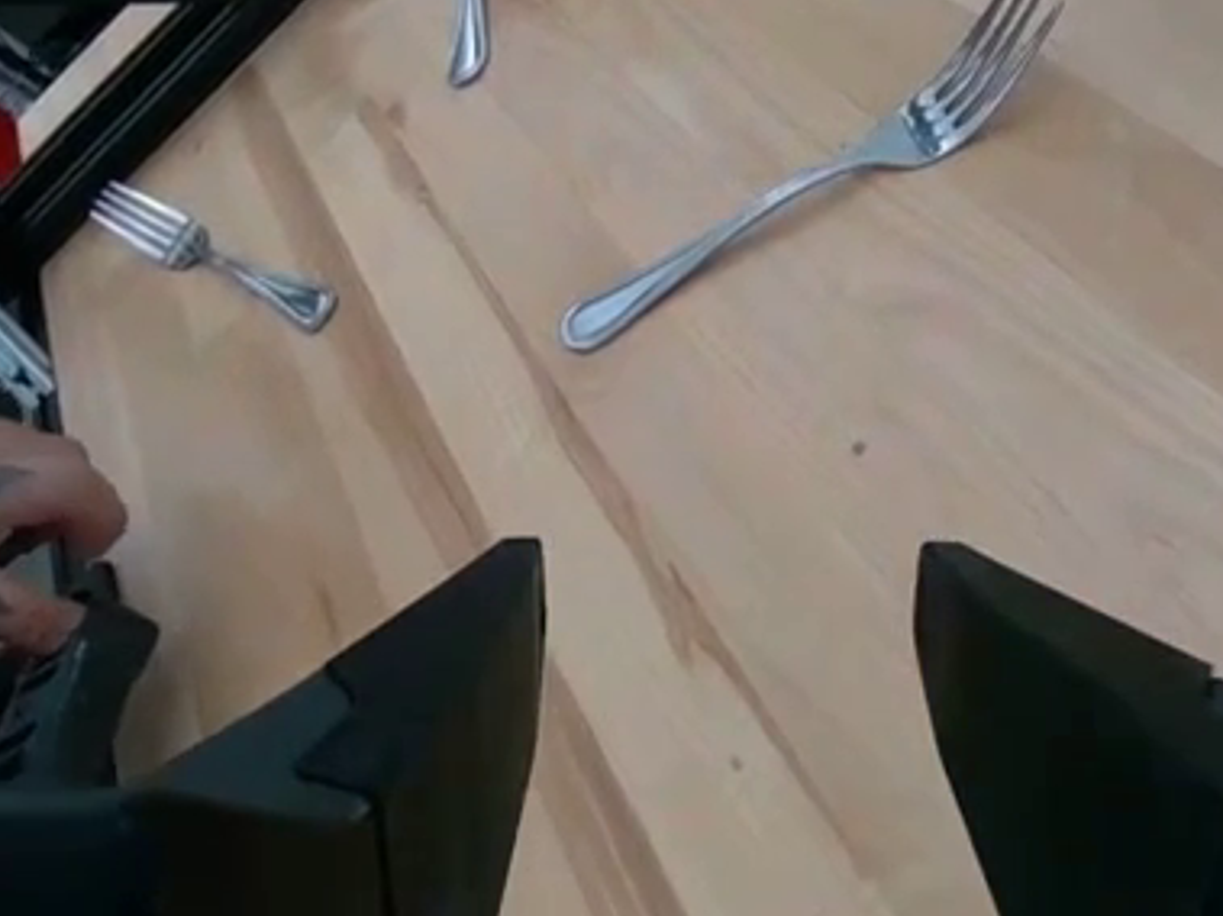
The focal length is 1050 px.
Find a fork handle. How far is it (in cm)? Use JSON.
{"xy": [601, 317], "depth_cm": 36.6}
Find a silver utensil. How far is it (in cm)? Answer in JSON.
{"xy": [937, 124], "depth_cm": 32.4}
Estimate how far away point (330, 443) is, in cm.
41.6
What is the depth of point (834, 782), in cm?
26.2
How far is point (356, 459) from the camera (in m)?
0.40
